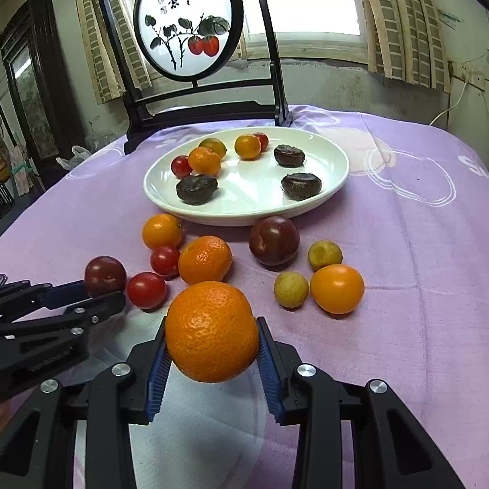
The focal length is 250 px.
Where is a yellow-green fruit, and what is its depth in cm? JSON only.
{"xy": [290, 287], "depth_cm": 16.4}
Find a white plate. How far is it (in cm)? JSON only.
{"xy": [250, 193], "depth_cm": 27.6}
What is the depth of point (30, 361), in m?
0.091
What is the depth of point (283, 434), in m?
0.114
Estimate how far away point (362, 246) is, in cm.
19.7
